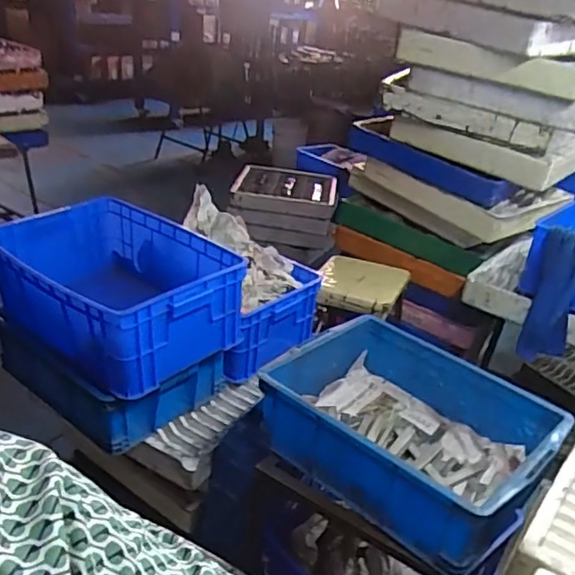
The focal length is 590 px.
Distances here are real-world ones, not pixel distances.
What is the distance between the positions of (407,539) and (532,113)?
1276 millimetres

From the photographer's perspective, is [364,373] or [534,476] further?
[364,373]

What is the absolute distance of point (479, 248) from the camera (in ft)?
6.232

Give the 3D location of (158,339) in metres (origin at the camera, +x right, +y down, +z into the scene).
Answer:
(-0.249, 0.103, 1.152)

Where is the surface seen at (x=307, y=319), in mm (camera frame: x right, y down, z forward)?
(55, 90, 1621)

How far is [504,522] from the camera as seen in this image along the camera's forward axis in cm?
84.0

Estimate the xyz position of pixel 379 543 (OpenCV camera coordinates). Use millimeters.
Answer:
(156, 433, 969)

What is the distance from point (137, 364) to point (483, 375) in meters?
0.679

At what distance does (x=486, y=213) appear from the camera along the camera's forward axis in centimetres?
177.5

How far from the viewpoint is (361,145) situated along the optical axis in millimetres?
2038

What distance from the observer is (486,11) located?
1.665 metres

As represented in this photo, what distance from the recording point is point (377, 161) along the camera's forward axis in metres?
1.957

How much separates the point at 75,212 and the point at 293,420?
0.772m

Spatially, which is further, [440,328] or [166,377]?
[440,328]

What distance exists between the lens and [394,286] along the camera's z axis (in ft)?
5.758

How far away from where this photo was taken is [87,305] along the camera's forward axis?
3.546 ft

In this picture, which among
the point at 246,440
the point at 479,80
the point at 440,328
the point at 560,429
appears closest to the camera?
the point at 560,429

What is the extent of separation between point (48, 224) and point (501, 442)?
113.7cm

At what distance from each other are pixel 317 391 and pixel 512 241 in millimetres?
1014

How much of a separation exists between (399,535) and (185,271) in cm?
75.4

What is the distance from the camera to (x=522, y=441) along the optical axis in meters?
1.113

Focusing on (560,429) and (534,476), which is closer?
(534,476)

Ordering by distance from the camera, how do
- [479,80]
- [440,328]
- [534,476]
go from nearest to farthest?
1. [534,476]
2. [479,80]
3. [440,328]
